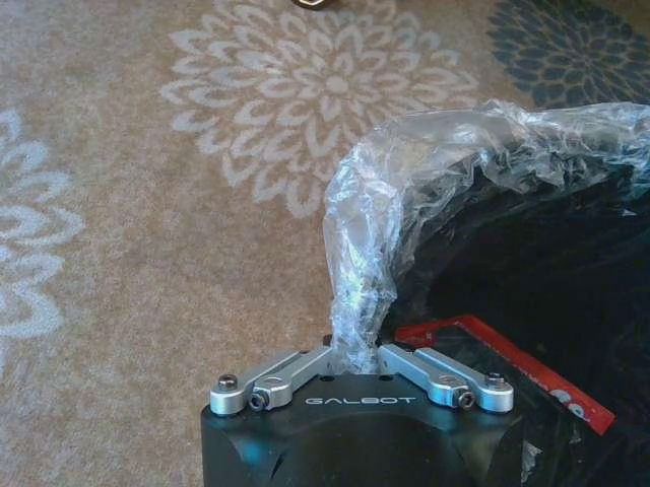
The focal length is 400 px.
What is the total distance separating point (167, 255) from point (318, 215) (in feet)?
0.576

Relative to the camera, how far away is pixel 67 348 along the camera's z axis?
36.3 centimetres

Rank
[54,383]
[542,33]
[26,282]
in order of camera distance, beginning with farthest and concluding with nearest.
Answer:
1. [542,33]
2. [26,282]
3. [54,383]

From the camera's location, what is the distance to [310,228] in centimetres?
46.3

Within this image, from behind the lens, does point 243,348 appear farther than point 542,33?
No

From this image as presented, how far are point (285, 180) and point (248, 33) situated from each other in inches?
9.86

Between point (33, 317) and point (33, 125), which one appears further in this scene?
point (33, 125)

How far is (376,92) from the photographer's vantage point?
1.882ft

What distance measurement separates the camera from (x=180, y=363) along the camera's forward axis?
37.7cm

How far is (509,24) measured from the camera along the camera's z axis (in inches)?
27.82

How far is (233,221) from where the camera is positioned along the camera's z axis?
0.448m

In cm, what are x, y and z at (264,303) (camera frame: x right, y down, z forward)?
(-6.5, 5.7, 41.7)

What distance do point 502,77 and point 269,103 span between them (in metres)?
0.388

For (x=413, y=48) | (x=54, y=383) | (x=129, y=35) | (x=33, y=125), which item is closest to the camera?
(x=54, y=383)

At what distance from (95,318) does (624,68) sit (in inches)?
36.31

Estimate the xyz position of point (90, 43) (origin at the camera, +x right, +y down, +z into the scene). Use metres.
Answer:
(-0.303, -0.264, 0.508)

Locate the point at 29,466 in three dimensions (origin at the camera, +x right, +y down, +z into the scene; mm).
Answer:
(-242, 178, 324)

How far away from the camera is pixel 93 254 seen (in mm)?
402

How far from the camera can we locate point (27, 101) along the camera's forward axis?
45.7 centimetres

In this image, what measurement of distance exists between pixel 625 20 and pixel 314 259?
0.834 meters

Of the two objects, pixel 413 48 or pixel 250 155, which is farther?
pixel 413 48

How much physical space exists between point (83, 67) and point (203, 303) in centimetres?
34.4

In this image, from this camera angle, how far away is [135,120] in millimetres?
476
